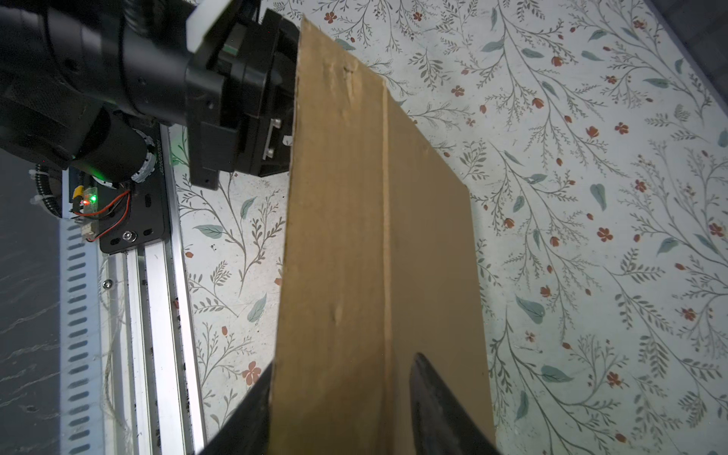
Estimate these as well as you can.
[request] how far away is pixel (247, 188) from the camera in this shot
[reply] I'd estimate 304 mm.
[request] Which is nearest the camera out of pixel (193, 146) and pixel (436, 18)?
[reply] The nearer one is pixel (193, 146).
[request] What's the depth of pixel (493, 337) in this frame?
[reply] 266 mm, roughly.
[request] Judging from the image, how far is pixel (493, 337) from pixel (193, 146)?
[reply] Around 305 mm.
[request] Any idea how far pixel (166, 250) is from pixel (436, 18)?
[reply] approx 461 mm
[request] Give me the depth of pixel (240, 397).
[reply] That's 251 mm.
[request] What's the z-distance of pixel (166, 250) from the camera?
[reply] 289 mm.
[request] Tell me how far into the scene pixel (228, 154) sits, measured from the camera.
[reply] Depth: 131 mm.
